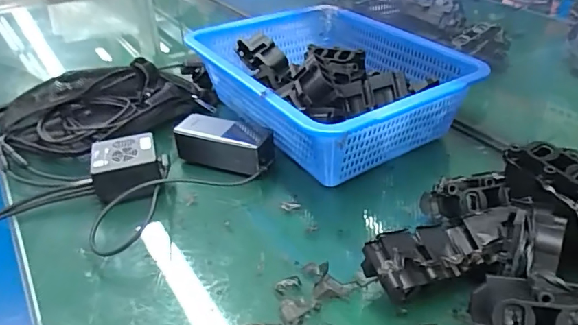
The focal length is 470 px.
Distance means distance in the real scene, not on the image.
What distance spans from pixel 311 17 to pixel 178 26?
1479mm

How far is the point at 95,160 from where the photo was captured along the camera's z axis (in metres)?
0.599

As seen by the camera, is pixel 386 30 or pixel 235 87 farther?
pixel 386 30

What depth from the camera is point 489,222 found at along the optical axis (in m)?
0.465

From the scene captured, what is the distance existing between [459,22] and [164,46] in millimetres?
1357

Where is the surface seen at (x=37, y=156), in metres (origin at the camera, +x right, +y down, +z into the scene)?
(-0.353, -0.010, 0.689)

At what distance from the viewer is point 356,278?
478mm

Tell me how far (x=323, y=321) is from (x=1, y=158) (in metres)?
0.517

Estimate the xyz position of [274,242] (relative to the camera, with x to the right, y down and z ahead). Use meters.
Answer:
(-0.015, 0.091, 0.541)

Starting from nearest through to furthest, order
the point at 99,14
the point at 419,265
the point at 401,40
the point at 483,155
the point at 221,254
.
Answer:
1. the point at 419,265
2. the point at 221,254
3. the point at 483,155
4. the point at 401,40
5. the point at 99,14

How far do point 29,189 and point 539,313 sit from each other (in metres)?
0.618

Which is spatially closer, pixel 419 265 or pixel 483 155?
pixel 419 265

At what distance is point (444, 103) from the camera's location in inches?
24.09

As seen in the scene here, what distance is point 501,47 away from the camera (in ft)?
2.892

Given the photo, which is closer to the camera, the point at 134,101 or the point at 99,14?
the point at 134,101

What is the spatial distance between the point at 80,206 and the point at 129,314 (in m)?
0.199

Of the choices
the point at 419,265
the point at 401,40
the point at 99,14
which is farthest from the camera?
the point at 99,14

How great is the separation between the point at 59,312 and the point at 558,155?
0.521m

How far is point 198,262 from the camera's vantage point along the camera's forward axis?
514 millimetres

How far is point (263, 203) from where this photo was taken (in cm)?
61.7

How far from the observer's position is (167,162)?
647 mm

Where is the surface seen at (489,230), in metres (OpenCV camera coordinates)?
(0.204, 0.068, 0.459)

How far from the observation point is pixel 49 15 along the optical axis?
1.535 meters
